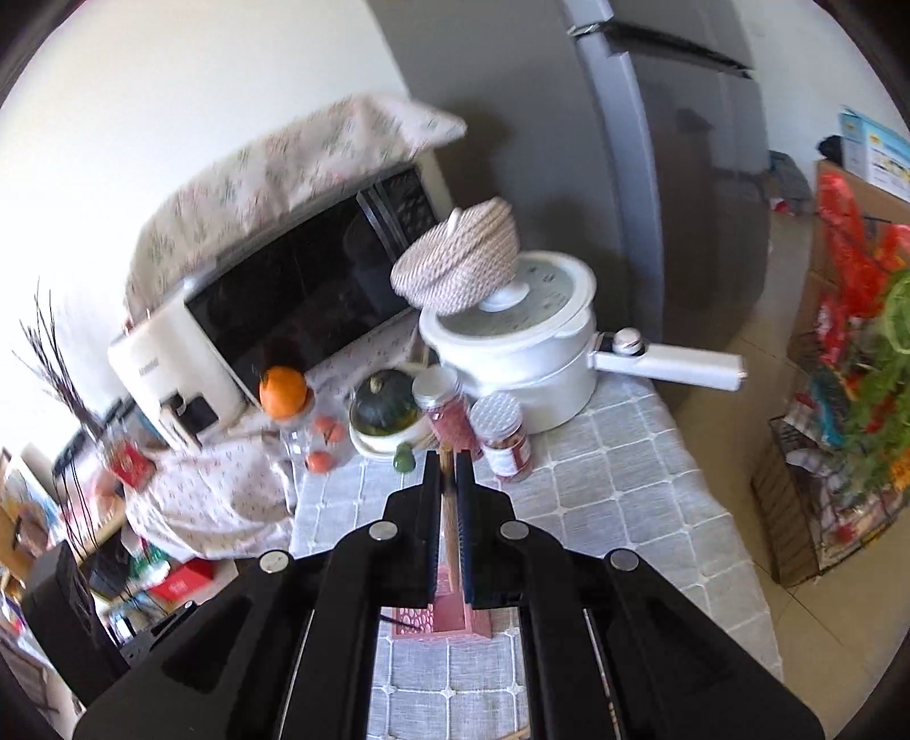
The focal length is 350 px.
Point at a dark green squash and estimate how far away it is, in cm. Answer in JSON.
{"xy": [384, 407], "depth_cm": 51.0}
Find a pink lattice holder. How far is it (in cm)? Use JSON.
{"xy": [447, 623], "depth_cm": 27.2}
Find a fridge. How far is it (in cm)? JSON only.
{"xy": [617, 119], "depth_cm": 33.1}
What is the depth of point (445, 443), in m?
0.47
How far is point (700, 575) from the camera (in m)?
0.26
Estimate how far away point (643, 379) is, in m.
0.48
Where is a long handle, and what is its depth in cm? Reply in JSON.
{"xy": [706, 368], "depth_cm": 33.8}
